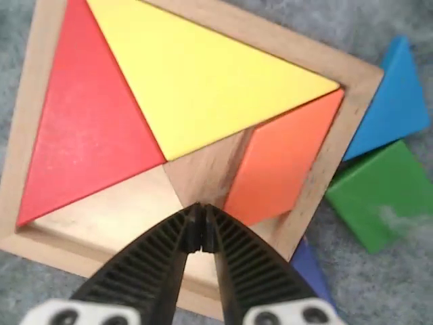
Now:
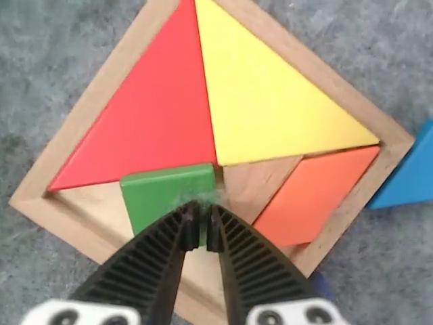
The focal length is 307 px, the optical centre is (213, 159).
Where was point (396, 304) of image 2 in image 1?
[404, 250]
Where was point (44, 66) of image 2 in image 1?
out of view
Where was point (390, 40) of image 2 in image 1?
out of view
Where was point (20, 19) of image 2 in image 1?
out of view
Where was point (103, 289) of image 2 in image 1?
on the gripper
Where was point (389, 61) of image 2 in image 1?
out of view
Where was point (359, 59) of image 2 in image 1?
out of view
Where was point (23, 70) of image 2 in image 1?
out of view
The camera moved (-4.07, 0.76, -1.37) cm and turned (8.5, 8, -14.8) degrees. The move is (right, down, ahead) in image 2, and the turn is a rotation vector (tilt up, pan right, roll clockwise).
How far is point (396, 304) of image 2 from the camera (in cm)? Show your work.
Same point in image 1: (404, 250)
Lens distortion: small
Corrected for the turn = (404, 250) rotated by (-8.5, -8, 14.8) degrees = (325, 335)
Parallax in x = 325 − 396 = -71 px
Pixels from centre = 325 − 213 = 112 px
Depth = (focal length × move right − pixels from centre × move ahead) ÷ parallax = (307 × (-4.07) − 112 × (-1.37)) ÷ (-71) = (-1249.49 − (-153.44)) ÷ (-71) = -1096.05 ÷ (-71) = 15.4 cm
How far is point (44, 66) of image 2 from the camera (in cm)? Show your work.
Same point in image 1: out of view, so can't triangulate
Estimated depth ≈ 13.1 cm
